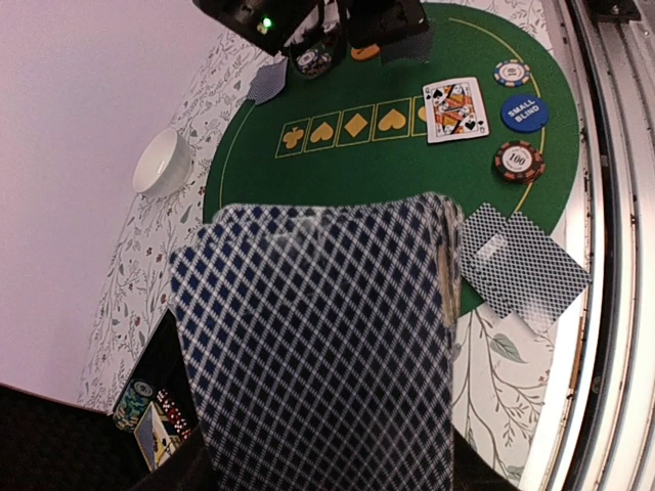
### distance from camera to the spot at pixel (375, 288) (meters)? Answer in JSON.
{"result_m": 0.066}

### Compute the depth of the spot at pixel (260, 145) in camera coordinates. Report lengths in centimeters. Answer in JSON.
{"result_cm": 46.1}

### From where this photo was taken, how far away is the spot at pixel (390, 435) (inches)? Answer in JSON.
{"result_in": 2.5}

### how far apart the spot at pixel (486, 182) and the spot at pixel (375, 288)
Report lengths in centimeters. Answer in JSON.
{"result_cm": 26.2}

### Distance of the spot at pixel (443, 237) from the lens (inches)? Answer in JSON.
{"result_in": 2.6}

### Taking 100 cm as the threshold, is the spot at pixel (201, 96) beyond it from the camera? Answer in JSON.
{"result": false}

